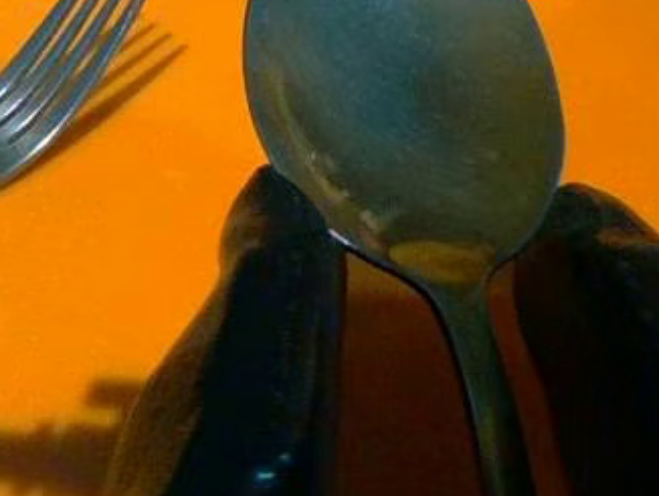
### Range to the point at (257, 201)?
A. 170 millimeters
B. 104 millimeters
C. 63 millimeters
B. 104 millimeters

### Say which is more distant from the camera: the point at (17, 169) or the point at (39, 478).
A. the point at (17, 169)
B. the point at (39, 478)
A. the point at (17, 169)

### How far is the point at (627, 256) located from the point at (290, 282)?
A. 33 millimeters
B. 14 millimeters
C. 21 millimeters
A. 33 millimeters

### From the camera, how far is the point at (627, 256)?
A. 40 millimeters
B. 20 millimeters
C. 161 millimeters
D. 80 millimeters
D. 80 millimeters

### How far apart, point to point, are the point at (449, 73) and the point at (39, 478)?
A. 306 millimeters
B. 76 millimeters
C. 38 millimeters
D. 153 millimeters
B. 76 millimeters

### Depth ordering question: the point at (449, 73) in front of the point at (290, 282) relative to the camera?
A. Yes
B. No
B. No

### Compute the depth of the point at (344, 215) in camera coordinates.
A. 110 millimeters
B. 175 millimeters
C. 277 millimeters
A. 110 millimeters

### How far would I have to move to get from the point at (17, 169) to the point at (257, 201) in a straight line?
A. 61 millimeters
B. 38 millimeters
A. 61 millimeters

